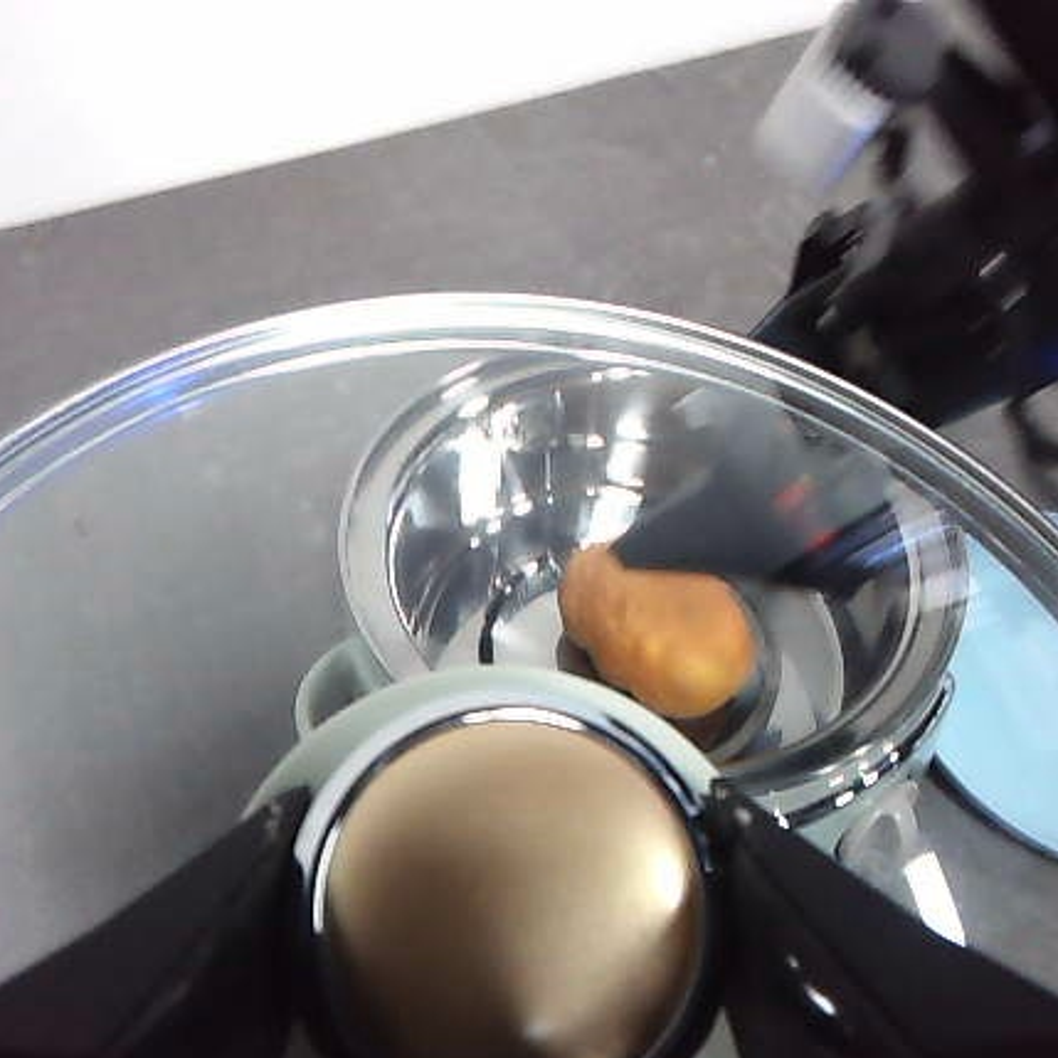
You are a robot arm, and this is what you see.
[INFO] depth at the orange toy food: 44.8 cm.
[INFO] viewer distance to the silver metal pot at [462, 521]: 45.6 cm.
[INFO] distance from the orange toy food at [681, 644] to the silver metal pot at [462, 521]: 10.2 cm.
